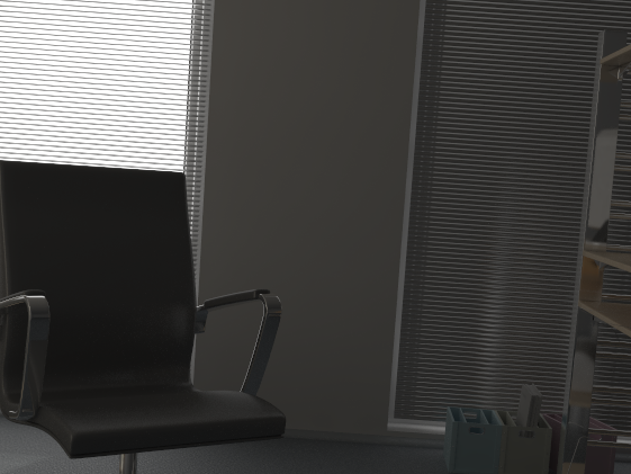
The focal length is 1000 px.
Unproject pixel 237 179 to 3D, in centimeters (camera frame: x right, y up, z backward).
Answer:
(-31, 23, -399)

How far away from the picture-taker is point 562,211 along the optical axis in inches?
158

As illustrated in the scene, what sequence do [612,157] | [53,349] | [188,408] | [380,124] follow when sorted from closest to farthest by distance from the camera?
1. [188,408]
2. [53,349]
3. [612,157]
4. [380,124]

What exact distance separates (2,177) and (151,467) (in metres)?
1.46

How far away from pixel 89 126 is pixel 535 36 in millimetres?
1857

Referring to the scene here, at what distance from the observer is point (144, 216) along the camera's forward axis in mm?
2572

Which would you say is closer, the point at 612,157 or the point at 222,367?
the point at 612,157

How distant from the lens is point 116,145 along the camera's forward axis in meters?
4.07

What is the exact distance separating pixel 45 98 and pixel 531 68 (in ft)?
6.53

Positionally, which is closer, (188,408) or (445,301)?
(188,408)

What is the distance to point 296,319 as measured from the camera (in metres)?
4.01

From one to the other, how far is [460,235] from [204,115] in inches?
45.6

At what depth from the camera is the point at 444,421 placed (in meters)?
4.08

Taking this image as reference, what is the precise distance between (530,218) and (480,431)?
88 centimetres

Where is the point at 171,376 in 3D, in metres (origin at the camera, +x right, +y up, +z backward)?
(-0.37, -0.36, -2.58)

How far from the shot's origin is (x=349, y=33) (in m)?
3.94

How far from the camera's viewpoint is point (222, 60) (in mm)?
3967

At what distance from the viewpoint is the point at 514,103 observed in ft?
13.1

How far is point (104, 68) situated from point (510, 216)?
5.71 ft

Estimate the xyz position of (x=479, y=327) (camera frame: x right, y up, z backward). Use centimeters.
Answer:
(67, -37, -405)

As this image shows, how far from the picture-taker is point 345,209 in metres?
3.98

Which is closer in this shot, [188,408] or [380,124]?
[188,408]

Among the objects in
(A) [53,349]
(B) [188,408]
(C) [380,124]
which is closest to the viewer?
(B) [188,408]
